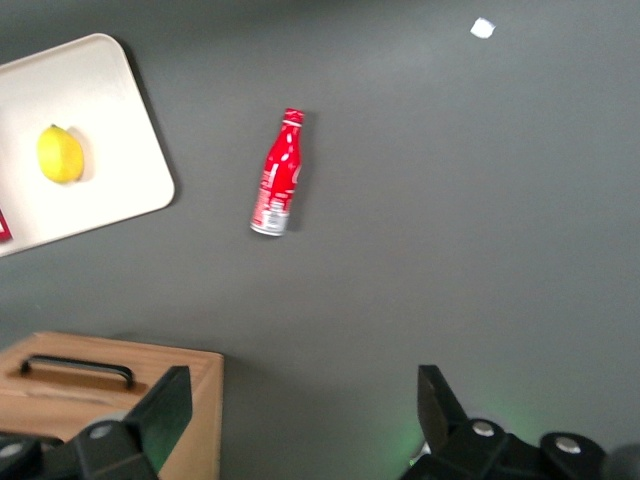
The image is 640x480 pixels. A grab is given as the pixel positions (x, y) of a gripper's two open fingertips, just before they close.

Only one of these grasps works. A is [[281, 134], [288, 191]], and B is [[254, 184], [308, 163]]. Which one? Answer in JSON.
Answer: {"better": "B", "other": "too_narrow"}

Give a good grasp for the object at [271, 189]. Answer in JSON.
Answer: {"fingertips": [[258, 167], [304, 179]]}

